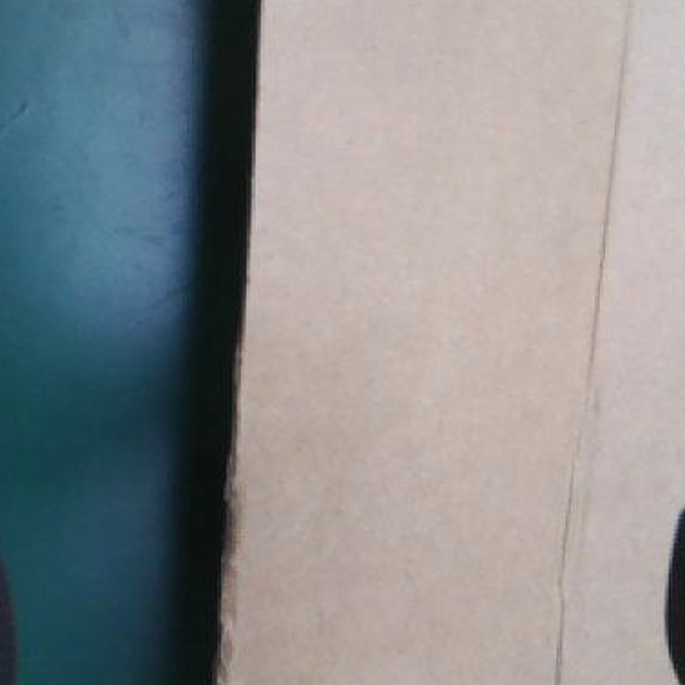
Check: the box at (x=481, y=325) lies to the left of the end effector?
Nope
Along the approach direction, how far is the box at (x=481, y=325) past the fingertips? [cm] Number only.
9.7
